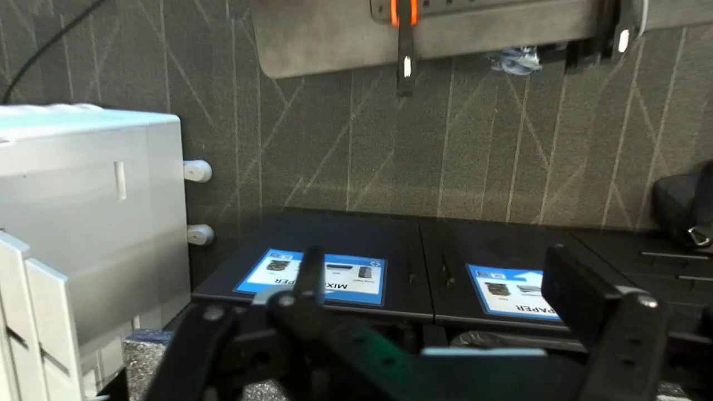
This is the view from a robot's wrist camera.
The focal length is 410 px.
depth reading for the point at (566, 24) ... 46.9cm.
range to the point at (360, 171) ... 136.2cm.
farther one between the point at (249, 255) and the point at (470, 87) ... The point at (470, 87).
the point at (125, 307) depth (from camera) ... 117.2cm.
